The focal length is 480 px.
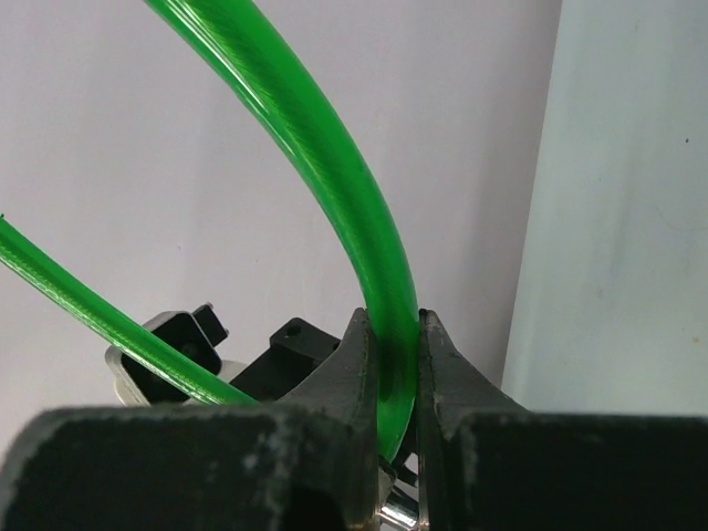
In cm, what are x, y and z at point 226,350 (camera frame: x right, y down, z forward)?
(-16.5, 11.1, 64.4)

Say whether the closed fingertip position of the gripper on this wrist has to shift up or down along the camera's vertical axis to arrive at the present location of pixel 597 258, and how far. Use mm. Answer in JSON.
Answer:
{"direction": "up", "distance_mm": 26}

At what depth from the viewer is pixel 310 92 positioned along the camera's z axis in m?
0.084

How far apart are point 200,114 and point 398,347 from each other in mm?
593

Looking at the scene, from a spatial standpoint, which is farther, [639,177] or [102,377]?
[102,377]

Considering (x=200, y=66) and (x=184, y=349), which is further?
(x=200, y=66)

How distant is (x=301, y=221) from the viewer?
656 millimetres

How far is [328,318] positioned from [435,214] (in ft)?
0.705

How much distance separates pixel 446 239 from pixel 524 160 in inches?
6.96

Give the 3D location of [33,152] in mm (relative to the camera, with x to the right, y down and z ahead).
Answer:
(-375, -134, 598)

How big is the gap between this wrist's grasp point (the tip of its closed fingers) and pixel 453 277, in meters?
0.565

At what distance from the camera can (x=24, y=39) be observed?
0.592 metres

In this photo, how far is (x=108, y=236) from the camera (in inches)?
24.24

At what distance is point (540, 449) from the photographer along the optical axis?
0.032m

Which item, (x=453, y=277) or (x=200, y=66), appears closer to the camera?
(x=200, y=66)

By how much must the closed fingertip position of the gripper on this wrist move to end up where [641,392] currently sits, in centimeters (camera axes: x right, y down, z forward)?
(24.5, 9.7, 25.6)

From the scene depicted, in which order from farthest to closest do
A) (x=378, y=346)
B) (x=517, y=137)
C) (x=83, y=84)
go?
(x=517, y=137)
(x=83, y=84)
(x=378, y=346)

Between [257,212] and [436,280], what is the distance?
0.269 metres

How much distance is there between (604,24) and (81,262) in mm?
695

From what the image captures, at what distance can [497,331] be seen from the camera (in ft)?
2.341

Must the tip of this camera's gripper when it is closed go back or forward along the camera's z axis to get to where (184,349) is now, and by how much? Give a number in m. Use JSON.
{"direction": "forward", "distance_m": 0.112}

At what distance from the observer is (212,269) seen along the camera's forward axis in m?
0.639

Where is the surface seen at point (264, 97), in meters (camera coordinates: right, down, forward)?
(-0.015, -0.029, 0.083)

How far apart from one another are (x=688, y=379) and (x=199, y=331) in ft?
1.219

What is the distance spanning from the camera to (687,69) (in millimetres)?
407

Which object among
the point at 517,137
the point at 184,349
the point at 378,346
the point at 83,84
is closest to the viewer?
the point at 378,346

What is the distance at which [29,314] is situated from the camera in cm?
60.5
